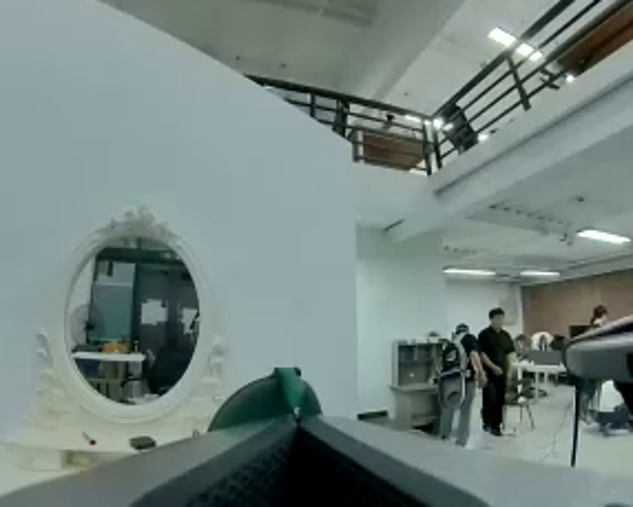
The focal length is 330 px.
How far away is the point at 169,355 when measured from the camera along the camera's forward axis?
1042 millimetres

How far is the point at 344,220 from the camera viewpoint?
4.560ft

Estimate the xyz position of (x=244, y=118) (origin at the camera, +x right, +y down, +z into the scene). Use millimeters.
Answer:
(-297, -571, 1330)

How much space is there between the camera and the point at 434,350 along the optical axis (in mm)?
4342

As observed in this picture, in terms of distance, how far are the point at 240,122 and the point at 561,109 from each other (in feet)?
8.063

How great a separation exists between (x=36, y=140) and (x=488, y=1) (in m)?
5.600

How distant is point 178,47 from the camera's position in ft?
4.274

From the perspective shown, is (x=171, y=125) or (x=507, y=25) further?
(x=507, y=25)

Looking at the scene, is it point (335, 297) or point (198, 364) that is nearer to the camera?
point (198, 364)

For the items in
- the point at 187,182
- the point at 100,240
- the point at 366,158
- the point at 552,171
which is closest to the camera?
the point at 100,240

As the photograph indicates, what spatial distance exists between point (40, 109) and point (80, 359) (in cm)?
100.1

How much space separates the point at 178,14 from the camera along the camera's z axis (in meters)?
4.372

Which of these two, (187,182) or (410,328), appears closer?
(187,182)

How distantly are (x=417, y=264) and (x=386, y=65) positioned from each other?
3.352 metres

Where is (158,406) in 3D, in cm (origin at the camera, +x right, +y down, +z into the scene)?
(-51.0, 50.1, 96.1)

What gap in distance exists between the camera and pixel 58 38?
3.646ft

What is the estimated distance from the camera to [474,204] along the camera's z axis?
10.935ft

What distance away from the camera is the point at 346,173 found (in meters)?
1.447

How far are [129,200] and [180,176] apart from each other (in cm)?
21.0

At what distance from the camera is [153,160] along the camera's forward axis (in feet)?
3.805

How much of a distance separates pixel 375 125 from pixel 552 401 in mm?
5221

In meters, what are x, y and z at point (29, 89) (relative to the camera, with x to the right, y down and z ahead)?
(-1.176, -0.694, 1.030)

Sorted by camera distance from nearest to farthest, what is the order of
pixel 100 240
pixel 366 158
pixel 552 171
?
pixel 100 240, pixel 552 171, pixel 366 158
